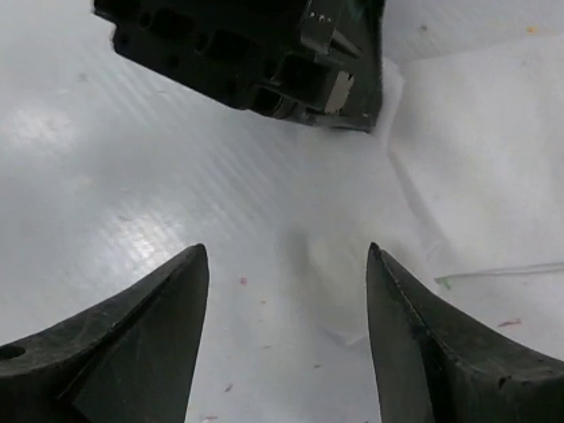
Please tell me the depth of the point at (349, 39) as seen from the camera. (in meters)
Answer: Estimated at 0.157 meters.
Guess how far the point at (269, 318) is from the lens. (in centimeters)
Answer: It's 21.2 centimeters away.
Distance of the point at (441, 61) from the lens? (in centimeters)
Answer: It's roughly 21.0 centimeters from the lens.
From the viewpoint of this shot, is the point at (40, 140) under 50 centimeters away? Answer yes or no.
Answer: Yes
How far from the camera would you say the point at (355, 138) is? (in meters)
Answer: About 0.212 meters.
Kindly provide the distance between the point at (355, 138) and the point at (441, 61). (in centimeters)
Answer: I'd say 4.7 centimeters.
